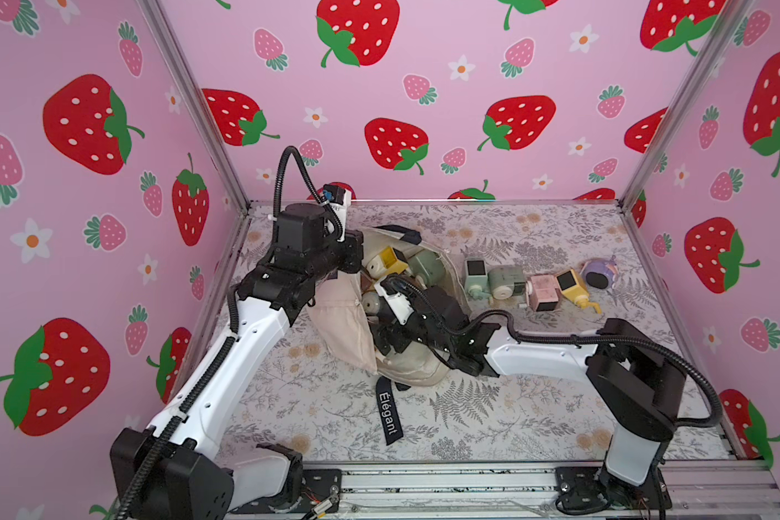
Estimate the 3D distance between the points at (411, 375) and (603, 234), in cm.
69.9
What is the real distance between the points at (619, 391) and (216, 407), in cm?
44.6
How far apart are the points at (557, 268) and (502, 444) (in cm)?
48.5
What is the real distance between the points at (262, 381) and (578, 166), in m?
1.013
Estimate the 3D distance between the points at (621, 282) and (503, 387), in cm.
44.4
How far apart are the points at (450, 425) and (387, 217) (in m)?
0.606
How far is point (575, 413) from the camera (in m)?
0.849
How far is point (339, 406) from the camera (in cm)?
85.9
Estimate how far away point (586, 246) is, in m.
1.138
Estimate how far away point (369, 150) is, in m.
1.132
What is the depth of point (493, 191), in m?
1.249
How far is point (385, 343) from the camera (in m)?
0.754
